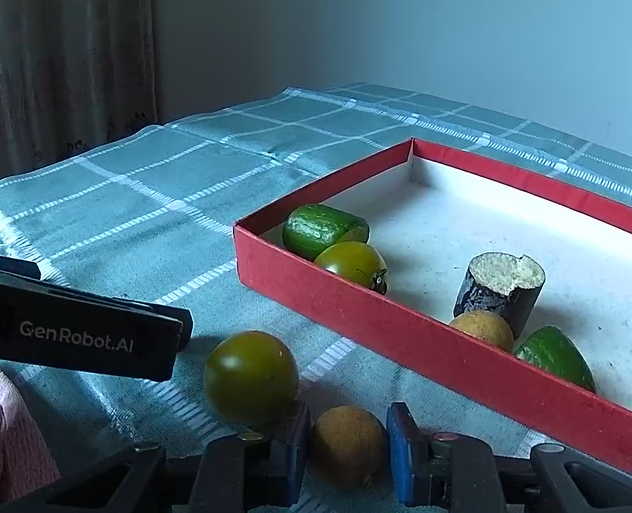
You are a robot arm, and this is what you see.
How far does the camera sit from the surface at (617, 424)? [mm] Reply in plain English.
The distance from the camera to the surface at (617, 424) is 133mm.
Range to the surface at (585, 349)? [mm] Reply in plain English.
The depth at the surface at (585, 349) is 201mm.
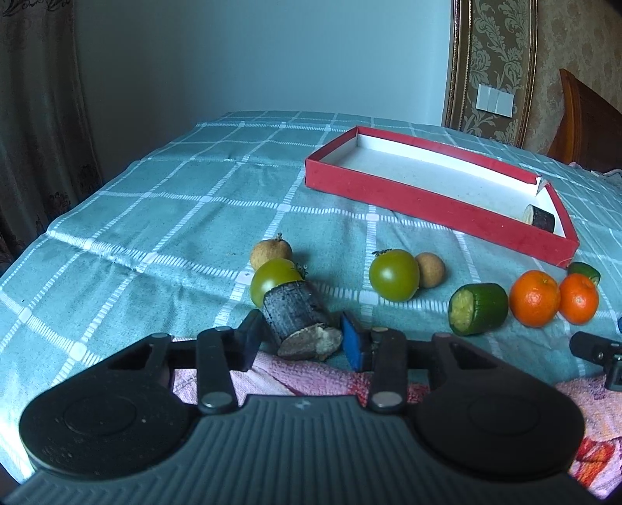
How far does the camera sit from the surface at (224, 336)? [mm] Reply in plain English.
The distance from the camera to the surface at (224, 336) is 102mm.
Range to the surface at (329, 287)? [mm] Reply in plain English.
The depth at the surface at (329, 287) is 204mm.
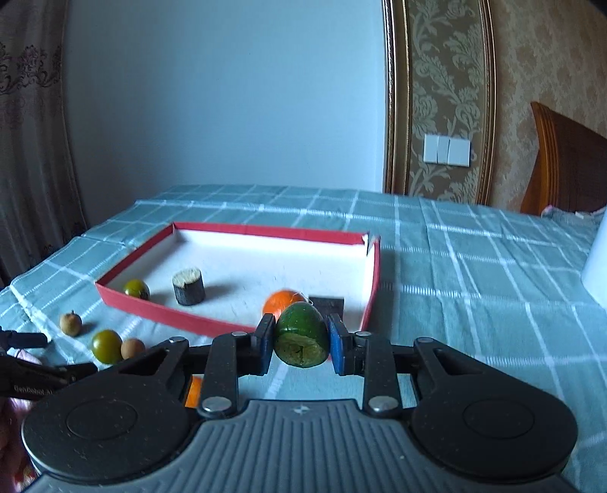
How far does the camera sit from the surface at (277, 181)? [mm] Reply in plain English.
The distance from the camera to the surface at (277, 181) is 933mm.
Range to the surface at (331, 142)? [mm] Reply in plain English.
The depth at the surface at (331, 142) is 868mm.
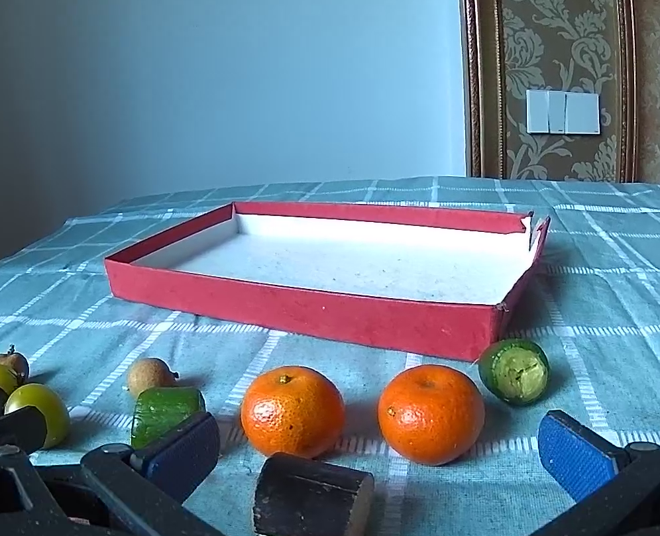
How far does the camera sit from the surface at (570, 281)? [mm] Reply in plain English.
The distance from the camera to the surface at (570, 281) is 348mm.
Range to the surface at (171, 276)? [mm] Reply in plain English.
The depth at the surface at (171, 276) is 344mm.
